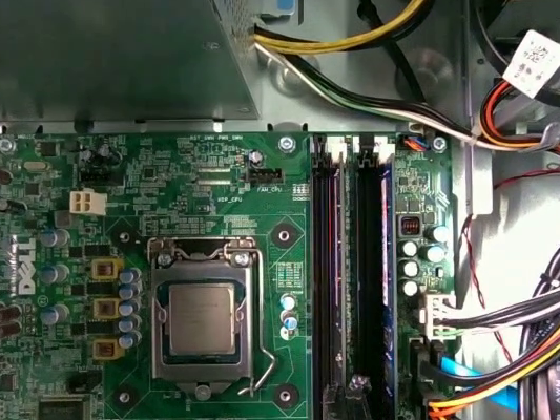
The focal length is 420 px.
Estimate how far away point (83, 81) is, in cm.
15.8
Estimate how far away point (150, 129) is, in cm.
20.4
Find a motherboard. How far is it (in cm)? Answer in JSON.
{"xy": [186, 282], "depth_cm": 19.0}
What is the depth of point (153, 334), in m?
0.188
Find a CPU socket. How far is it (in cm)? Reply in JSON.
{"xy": [207, 298], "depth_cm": 19.0}
